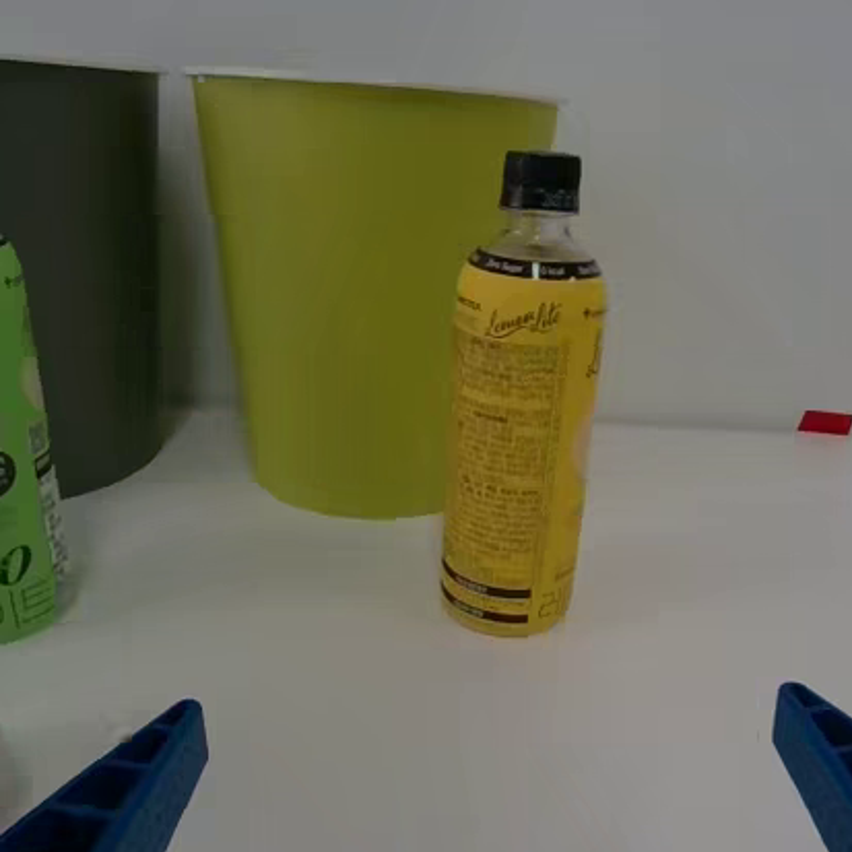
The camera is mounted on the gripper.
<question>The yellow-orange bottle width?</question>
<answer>5.9cm</answer>
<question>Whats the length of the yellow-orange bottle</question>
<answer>20.4cm</answer>
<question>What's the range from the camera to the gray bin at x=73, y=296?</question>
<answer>41.7cm</answer>
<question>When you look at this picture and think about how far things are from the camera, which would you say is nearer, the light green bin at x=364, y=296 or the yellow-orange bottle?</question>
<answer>the yellow-orange bottle</answer>
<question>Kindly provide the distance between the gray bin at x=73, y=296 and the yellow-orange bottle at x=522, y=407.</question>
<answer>25.8cm</answer>
